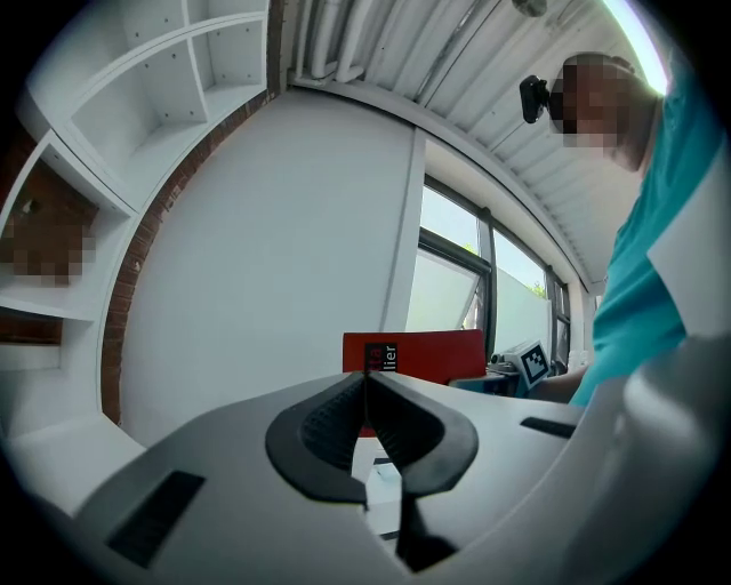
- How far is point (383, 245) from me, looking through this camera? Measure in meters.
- 0.727 m
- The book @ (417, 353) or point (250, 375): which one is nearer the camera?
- the book @ (417, 353)
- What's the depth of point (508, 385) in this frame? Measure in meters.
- 0.208 m
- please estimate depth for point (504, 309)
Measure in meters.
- 1.419 m
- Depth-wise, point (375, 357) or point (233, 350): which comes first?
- point (375, 357)
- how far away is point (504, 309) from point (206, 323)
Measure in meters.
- 2.146 m
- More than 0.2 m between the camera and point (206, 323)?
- yep
